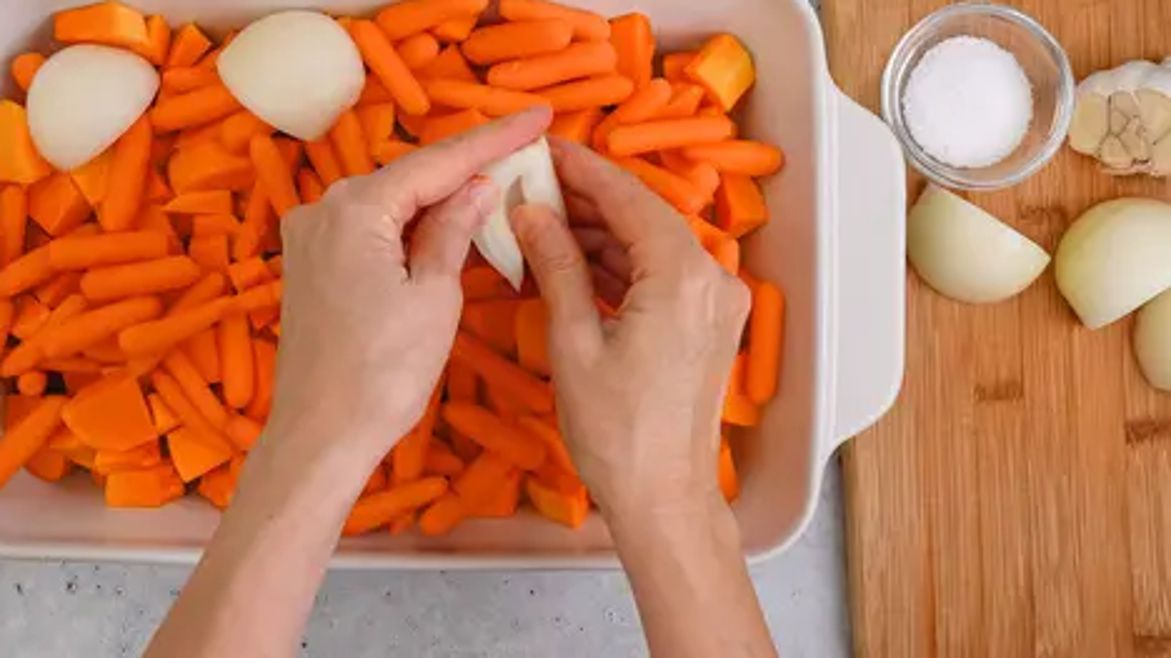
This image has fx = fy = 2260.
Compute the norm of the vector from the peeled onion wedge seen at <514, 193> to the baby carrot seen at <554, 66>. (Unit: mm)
57 mm
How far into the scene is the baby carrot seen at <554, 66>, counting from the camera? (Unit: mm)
827 mm
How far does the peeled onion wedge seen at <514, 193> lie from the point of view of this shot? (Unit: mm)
800 mm
